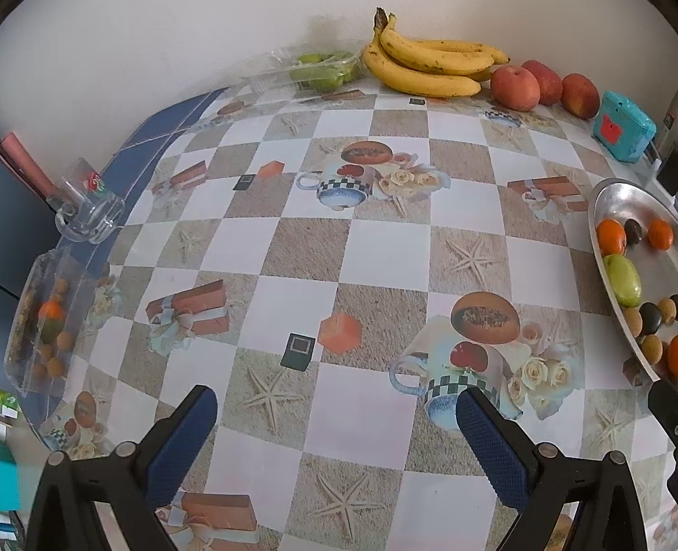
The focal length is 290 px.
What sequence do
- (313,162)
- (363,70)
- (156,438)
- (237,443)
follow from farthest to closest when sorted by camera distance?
(363,70)
(313,162)
(237,443)
(156,438)

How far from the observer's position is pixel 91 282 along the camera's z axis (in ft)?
0.919

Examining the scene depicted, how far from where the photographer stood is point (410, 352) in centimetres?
18.1

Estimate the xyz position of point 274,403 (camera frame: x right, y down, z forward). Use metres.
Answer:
(-0.043, 0.086, 0.178)

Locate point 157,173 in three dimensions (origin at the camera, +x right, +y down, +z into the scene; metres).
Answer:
(-0.266, -0.157, 0.350)

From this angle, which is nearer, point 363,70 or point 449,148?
point 449,148

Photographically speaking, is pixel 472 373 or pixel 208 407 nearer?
pixel 208 407

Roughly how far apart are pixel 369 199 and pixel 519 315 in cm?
15.8

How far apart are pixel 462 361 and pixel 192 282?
23.1cm

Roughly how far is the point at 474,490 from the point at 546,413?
0.071 meters

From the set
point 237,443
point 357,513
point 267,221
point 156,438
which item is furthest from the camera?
point 267,221

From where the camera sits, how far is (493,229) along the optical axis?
0.217 metres

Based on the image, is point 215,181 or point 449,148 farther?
point 215,181

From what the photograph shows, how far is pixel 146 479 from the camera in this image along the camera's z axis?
0.049 metres

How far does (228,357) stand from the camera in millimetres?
200

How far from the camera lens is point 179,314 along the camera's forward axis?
0.744ft

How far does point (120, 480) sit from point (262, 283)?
7.44 inches

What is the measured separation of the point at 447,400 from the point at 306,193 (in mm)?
214

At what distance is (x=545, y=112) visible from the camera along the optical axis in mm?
298

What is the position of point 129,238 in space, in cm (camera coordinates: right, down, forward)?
(-26.6, -5.3, 29.8)

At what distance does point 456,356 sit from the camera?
17.4cm

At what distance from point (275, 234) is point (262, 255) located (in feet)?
0.074

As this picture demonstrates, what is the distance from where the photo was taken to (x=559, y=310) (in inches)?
6.85
